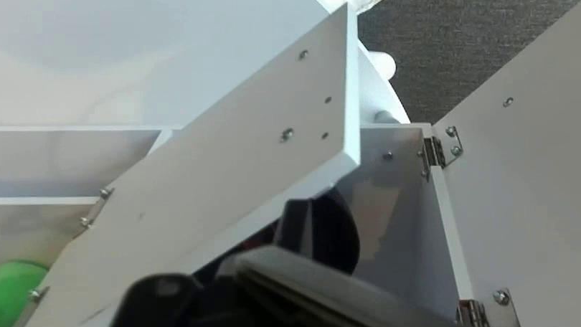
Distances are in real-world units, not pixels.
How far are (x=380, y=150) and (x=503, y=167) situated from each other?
13.9 cm

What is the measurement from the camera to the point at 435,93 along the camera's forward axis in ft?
4.402

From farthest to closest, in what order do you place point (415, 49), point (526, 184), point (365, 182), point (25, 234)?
1. point (415, 49)
2. point (365, 182)
3. point (25, 234)
4. point (526, 184)

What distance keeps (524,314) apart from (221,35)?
37.3 cm

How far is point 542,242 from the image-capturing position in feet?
1.030

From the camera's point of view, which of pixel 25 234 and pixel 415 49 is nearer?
pixel 25 234

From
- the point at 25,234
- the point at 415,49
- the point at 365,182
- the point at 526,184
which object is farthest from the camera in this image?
the point at 415,49

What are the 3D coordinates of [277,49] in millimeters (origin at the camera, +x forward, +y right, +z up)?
(527, -12, 114)

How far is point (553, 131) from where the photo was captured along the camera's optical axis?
361 millimetres

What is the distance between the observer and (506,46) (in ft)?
4.115

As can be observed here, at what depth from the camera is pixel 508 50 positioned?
4.128 ft

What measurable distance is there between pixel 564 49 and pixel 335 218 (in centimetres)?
24.7

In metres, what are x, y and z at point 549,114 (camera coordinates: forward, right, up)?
(0.375, 0.195, 0.037)

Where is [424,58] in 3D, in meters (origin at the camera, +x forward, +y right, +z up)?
(1.294, 0.338, 0.266)

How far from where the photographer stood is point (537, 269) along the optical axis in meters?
0.306

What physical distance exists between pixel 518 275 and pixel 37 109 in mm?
510

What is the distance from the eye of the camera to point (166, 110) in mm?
577

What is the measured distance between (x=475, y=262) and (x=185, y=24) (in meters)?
0.349

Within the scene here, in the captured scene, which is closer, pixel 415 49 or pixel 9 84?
pixel 9 84

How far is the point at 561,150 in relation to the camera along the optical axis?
13.50 inches

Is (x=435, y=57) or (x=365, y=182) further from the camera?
(x=435, y=57)

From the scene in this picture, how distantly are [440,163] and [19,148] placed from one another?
0.405 metres

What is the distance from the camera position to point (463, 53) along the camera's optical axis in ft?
4.185
